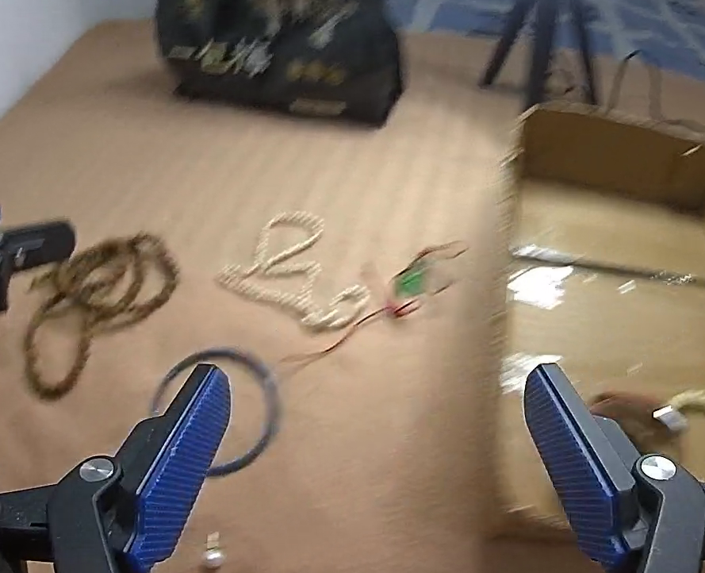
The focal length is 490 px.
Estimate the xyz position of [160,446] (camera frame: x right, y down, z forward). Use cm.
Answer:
(-3.6, 3.1, 8.4)

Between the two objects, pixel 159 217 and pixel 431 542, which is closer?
pixel 431 542

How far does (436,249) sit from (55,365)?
252 mm

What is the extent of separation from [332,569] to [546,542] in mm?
97

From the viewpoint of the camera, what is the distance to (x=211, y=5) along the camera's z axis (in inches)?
14.52

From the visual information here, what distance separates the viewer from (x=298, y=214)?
32.9 cm

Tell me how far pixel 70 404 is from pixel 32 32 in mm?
523

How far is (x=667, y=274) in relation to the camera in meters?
0.270

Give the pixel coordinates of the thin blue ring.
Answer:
(247,411)

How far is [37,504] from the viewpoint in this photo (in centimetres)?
6.8

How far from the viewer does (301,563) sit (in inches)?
7.66

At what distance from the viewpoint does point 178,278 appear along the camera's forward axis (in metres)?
0.299

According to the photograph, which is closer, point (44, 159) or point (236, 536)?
point (236, 536)

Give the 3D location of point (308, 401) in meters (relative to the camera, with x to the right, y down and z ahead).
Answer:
(-0.023, 0.059, 0.245)

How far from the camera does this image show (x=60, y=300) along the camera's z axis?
29.1 centimetres

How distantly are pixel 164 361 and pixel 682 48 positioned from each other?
0.762 m

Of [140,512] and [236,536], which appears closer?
[140,512]

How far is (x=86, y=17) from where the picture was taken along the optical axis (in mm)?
554
